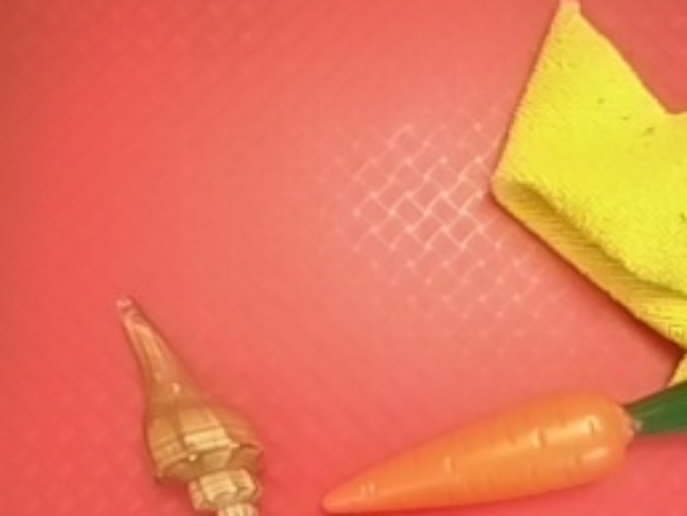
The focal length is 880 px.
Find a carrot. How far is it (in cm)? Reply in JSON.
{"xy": [491, 461], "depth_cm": 27.0}
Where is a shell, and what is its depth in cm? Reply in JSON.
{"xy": [195, 421], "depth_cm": 26.4}
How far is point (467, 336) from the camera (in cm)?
29.0
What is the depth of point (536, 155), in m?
0.271
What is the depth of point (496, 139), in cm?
29.5
